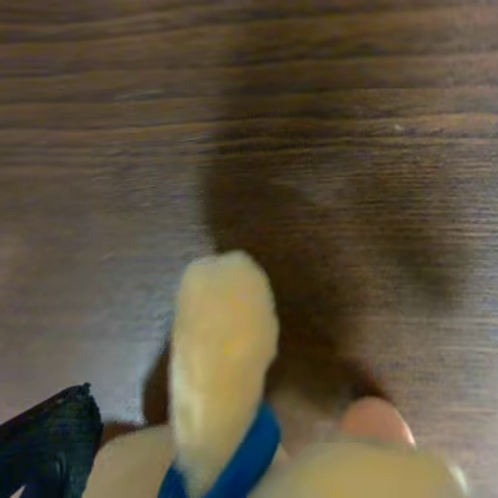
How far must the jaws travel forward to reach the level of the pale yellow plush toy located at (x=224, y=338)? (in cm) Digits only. 1.0
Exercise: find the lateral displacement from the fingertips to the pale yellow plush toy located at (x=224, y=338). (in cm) left 1.9
